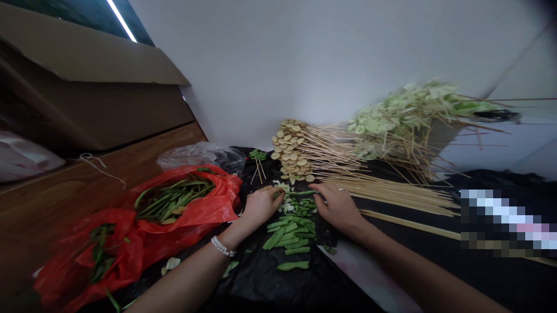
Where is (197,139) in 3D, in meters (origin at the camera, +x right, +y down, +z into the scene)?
(-0.425, -0.123, 0.673)

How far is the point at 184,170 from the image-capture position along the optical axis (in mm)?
389

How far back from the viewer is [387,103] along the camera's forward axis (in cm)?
46.8

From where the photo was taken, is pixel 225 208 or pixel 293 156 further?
pixel 293 156

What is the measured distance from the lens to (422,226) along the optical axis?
285 mm

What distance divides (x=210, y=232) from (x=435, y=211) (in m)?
0.531

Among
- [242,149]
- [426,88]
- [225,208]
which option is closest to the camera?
[225,208]

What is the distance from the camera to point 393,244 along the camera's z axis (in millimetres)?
212

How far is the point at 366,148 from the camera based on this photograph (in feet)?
1.833

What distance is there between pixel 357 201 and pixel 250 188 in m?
0.320

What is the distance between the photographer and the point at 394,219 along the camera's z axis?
11.93 inches

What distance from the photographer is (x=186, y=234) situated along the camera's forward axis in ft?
0.941

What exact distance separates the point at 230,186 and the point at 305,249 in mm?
232

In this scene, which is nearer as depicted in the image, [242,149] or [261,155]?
[261,155]

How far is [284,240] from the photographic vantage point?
0.274 meters

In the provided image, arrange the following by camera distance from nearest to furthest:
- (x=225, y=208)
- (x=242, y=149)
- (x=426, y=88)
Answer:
1. (x=225, y=208)
2. (x=426, y=88)
3. (x=242, y=149)

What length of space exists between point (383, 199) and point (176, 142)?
0.750m

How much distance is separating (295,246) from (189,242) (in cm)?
22.3

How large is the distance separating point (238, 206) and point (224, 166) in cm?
24.6

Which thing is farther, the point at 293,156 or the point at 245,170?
the point at 245,170

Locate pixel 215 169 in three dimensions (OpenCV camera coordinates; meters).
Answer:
(-0.211, 0.045, 0.425)

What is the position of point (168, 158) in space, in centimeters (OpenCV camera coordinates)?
(-36.5, -0.1, 43.0)

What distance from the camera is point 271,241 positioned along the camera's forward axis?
27.9cm
